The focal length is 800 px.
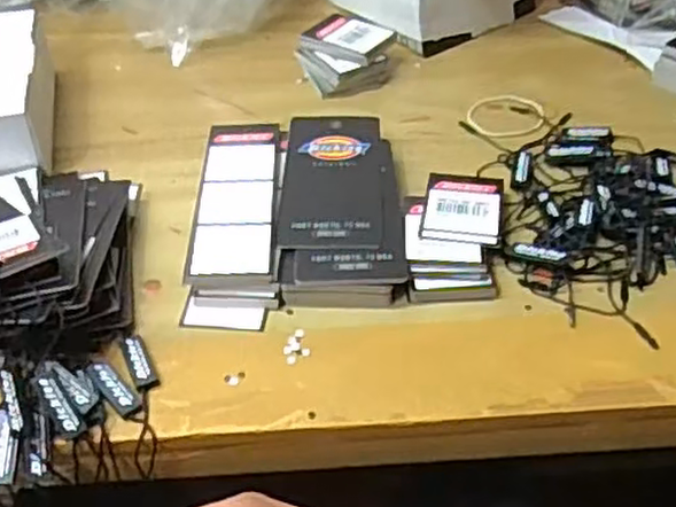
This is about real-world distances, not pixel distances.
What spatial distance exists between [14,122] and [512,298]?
0.264m

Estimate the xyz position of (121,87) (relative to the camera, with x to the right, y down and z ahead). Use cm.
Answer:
(-13.7, -10.4, 49.9)

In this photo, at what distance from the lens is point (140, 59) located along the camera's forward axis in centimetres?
52.6

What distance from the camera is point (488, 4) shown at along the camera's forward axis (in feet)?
1.768

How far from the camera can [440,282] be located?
0.359 m

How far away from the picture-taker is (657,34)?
531 mm

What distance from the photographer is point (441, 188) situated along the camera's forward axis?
40.0cm

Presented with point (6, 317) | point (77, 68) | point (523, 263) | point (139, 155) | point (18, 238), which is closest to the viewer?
point (6, 317)

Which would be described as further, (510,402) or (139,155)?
(139,155)

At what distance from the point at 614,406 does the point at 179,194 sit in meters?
0.237

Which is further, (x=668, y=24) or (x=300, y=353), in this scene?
(x=668, y=24)

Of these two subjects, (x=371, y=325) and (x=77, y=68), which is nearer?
(x=371, y=325)

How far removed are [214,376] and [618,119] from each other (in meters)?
0.280

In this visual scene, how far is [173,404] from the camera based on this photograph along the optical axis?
0.317m

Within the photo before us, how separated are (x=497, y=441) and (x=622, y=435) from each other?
0.051 metres

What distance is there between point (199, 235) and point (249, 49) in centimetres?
21.3

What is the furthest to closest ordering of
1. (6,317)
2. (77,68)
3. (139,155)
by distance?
(77,68) > (139,155) > (6,317)

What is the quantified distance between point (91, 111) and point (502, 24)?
11.12 inches

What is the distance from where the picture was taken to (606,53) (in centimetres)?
52.2

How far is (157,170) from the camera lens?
0.436 metres

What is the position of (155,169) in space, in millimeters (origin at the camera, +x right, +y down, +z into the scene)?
(-101, -46, 437)

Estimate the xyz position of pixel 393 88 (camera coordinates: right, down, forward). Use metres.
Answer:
(0.034, -0.102, 0.493)

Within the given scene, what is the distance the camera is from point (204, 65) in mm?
521
